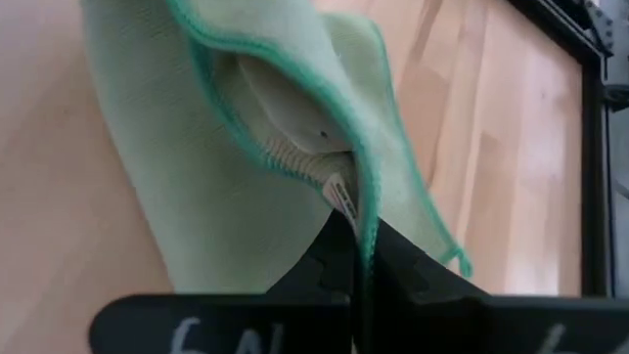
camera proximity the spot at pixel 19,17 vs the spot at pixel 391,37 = spot at pixel 19,17
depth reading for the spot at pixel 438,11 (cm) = 31.7
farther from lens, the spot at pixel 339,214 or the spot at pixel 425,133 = spot at pixel 425,133
